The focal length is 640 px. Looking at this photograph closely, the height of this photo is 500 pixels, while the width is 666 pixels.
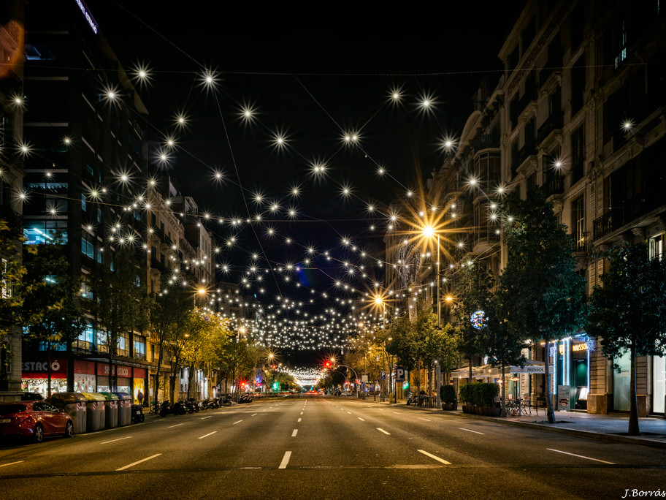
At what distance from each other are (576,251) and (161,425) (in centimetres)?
2307

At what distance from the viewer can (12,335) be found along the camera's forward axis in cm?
3357

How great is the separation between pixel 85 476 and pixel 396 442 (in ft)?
27.2

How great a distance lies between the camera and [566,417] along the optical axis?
31634 mm

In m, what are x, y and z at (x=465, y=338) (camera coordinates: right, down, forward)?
(6.83, 4.54, 33.32)

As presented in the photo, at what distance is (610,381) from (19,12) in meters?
37.2

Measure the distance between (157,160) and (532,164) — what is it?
4407cm

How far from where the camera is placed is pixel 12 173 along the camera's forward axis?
33.7 meters

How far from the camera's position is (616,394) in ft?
110

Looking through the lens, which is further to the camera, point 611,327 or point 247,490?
point 611,327

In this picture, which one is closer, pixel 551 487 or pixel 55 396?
pixel 551 487

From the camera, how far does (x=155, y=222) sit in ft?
214

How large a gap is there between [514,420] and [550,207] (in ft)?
31.0

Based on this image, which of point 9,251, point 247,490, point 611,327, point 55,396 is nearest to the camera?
point 247,490

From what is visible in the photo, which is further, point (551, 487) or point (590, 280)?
point (590, 280)

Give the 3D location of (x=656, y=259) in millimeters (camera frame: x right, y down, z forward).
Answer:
(10308, 291, 20691)

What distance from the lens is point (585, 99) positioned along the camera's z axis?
35760 mm

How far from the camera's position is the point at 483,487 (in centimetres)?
957

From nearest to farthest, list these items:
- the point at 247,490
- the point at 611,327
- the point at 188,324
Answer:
the point at 247,490, the point at 611,327, the point at 188,324

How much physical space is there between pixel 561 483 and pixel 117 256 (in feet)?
132

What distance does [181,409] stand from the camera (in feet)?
142

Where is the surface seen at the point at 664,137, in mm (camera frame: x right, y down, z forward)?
(14283, -4856, 27984)

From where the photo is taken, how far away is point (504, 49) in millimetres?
50378
